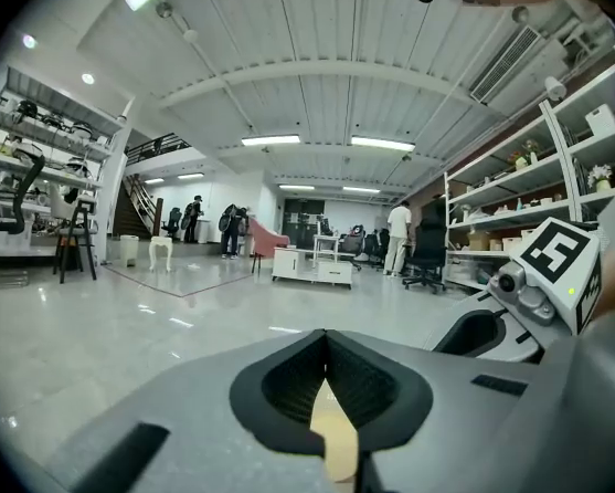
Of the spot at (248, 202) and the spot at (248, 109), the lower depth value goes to the spot at (248, 109).
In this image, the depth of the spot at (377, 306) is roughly 1.4 metres.
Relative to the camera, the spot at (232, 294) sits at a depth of 1.4 metres.
